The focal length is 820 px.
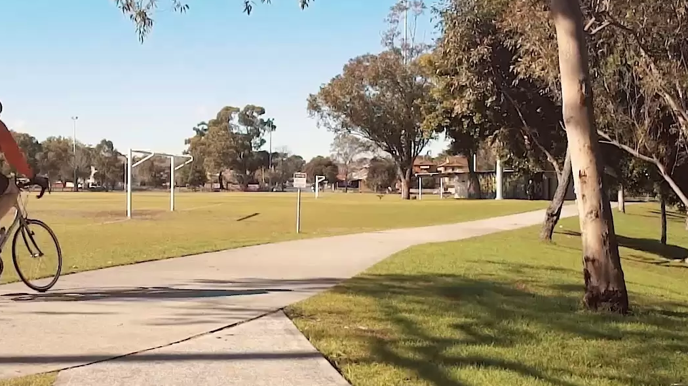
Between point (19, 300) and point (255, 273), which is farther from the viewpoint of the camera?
point (255, 273)

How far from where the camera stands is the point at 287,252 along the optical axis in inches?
571

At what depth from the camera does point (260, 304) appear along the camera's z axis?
810 centimetres

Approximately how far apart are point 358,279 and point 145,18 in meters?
4.50

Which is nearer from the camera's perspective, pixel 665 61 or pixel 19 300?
pixel 19 300

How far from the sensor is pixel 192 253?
13.8 meters

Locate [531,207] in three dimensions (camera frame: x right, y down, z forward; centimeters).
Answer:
(1158, 92, 5241)

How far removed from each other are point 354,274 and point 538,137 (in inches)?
660

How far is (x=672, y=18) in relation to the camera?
16612mm

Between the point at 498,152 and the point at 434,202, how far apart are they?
1145 inches

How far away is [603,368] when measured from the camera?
19.8 ft

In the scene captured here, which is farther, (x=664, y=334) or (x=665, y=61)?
(x=665, y=61)

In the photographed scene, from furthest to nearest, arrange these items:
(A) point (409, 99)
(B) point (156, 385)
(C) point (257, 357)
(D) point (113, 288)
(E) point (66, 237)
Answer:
(A) point (409, 99), (E) point (66, 237), (D) point (113, 288), (C) point (257, 357), (B) point (156, 385)

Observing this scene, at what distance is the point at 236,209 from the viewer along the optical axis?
4202 centimetres

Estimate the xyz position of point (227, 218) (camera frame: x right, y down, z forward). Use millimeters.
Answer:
(-4592, 1017, 31613)

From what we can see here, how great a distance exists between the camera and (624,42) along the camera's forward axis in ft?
60.4

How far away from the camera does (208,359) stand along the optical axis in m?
5.58

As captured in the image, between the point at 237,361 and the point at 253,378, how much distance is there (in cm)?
47

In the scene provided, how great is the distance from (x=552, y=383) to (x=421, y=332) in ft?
5.55

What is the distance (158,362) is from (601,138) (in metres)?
19.1

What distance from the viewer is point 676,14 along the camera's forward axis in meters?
16.6

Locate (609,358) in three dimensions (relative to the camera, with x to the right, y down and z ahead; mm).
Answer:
(1977, 1243, 6373)

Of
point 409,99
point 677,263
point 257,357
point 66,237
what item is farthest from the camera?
point 409,99
